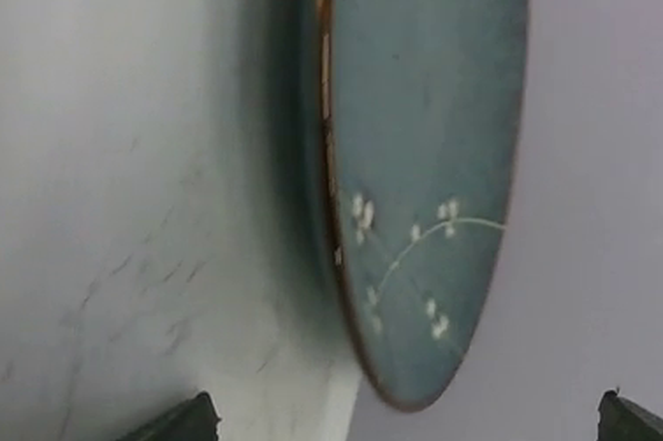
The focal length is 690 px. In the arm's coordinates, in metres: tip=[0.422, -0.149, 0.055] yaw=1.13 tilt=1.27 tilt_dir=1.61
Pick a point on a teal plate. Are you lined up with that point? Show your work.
Teal plate: pixel (415, 36)
Where the gripper would land if it went straight down: (213, 382)
Gap right in the image: about 0.114 m
Gap up in the image: about 0.074 m
Image right, in the arm's axes = (cos(yaw), sin(yaw)) = (cos(1.13), sin(1.13)) = (0.427, 0.904)
Image up, in the arm's axes = (-sin(yaw), cos(yaw)) = (-0.904, 0.427)
Move = gap right * image right + gap up * image up = 0.114 * (0.427, 0.904) + 0.074 * (-0.904, 0.427) = (-0.018, 0.135) m
New position = tip + move = (0.422, -0.149) + (-0.018, 0.135) = (0.404, -0.014) m
Distance to move = sqrt((-0.018)^2 + 0.135^2) = 0.136 m
Lined up (within 0.02 m)? 0.136 >= 0.02, so no
